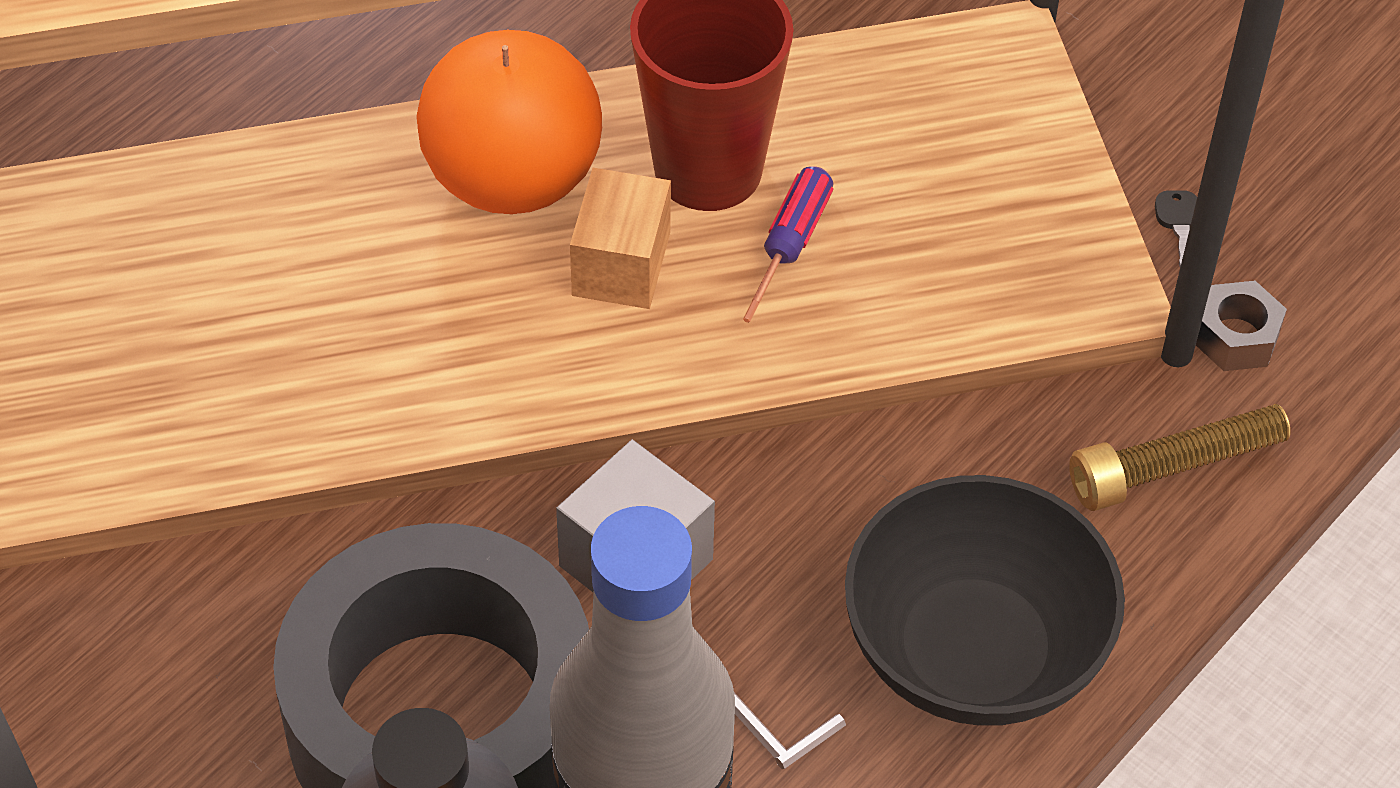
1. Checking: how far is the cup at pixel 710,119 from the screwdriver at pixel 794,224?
approx 2.5 inches
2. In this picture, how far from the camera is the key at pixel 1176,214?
Roughly 48.1 inches.
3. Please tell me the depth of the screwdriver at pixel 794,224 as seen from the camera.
The screwdriver at pixel 794,224 sits about 46.6 inches away.
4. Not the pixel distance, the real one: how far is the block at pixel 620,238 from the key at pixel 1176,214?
approx 9.6 inches
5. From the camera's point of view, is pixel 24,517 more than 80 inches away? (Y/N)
N
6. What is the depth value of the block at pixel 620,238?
45.4 inches or so.
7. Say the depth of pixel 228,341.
45.8 inches.
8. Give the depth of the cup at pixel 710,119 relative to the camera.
Maybe 45.2 inches.
